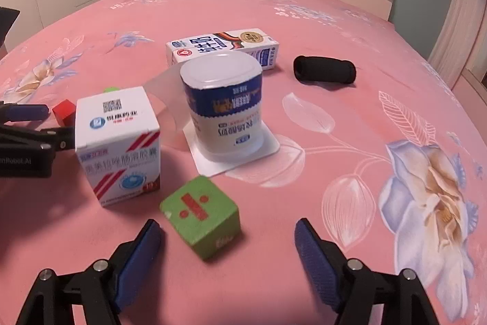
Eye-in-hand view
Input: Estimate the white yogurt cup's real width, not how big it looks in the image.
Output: 4.3 cm
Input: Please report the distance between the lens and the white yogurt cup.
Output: 10.3 cm
